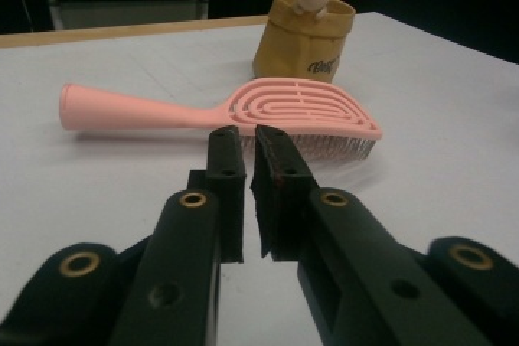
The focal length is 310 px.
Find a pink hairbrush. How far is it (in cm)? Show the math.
Position in the image: (302, 105)
Edge pixels: (63, 90), (377, 126)
Apparent size = sqrt((377 - 63)^2 + (126 - 90)^2) = 316 px
Physical size ≈ 21.3 cm
Depth = focal length * physical size / apparent size = 310 * 21.3 / 316 = 20.9 cm
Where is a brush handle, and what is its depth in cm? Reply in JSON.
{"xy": [94, 108], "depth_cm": 20.1}
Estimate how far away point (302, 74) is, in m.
0.28
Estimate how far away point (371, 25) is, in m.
0.56
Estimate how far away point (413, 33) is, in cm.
54.5
